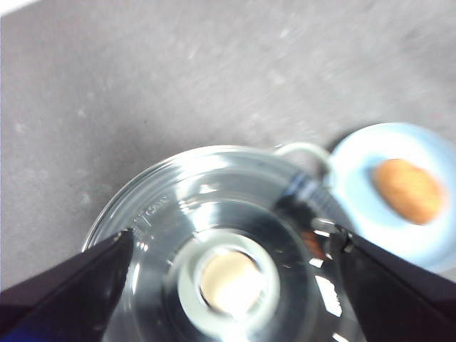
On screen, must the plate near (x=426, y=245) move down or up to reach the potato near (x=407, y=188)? up
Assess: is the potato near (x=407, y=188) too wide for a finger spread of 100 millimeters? No
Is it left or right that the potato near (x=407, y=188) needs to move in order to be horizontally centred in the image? left
